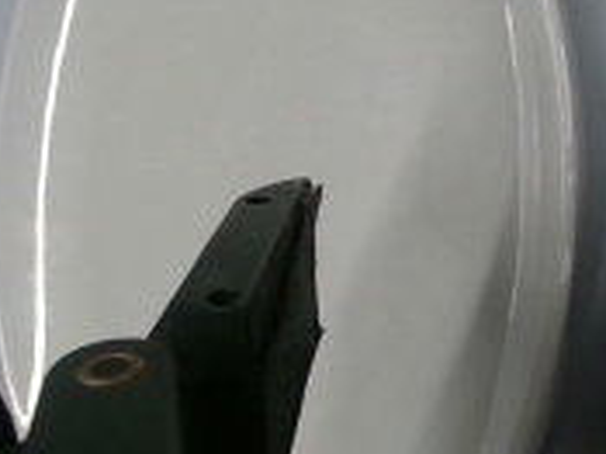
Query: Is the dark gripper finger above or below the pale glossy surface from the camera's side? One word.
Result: Above
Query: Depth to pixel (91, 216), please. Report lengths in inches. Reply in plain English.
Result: The camera is separated from pixel (91, 216) by 8.8 inches.
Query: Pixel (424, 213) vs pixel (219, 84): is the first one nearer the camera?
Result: Yes.
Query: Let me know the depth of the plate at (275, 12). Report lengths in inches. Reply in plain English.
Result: Judging by eye, the plate at (275, 12) is 6.5 inches from the camera.
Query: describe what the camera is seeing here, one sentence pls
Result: A dark gripper finger with small holes is held over a glossy white or light grey plate-like dish with a raised rim.
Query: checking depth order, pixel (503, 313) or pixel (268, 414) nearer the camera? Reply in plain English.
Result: Of pixel (503, 313) and pixel (268, 414), the camera is closer to pixel (268, 414).
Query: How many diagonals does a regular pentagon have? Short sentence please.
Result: A regular pentagon has five diagonals.
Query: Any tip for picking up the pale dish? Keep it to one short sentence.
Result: Grip it gently by the rim, since the glossy surface could be slippery.
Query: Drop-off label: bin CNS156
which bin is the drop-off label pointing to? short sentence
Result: The drop-off label says bin CNS156.
